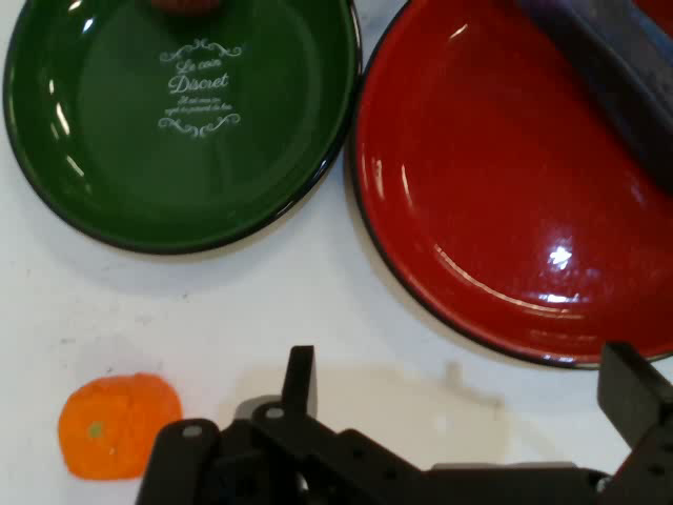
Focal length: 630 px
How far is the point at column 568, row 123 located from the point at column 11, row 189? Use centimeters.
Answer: 35.9 cm
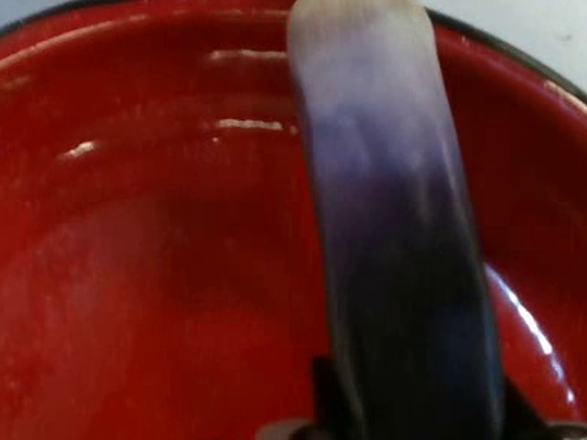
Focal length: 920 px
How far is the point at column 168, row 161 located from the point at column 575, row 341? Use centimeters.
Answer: 11.0 cm
